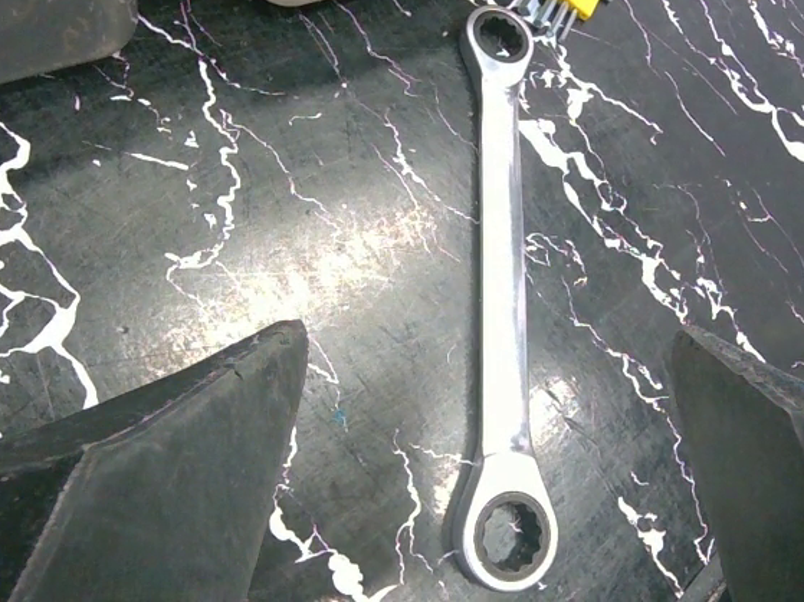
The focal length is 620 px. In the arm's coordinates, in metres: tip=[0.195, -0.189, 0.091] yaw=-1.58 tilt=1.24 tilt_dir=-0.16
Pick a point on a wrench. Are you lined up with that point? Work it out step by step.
Wrench: at (496, 38)
Spot straight below the gripper: (396, 380)
Error right in the image: about 0.036 m
Error up in the image: about 0.154 m
Image right, in the arm's axes = (cos(yaw), sin(yaw)) = (cos(-1.58), sin(-1.58)) = (-0.009, -1.000)
Image up, in the arm's axes = (-sin(yaw), cos(yaw)) = (1.000, -0.009)
Move = error right * image right + error up * image up = 0.036 * (-0.009, -1.000) + 0.154 * (1.000, -0.009) = (0.154, -0.037) m
Goal = tip + move = (0.195, -0.189) + (0.154, -0.037) = (0.349, -0.226) m
Length of the move = sqrt(0.154^2 + (-0.037)^2) = 0.158 m
Lined up (within 0.02 m)? 0.158 >= 0.02, so no
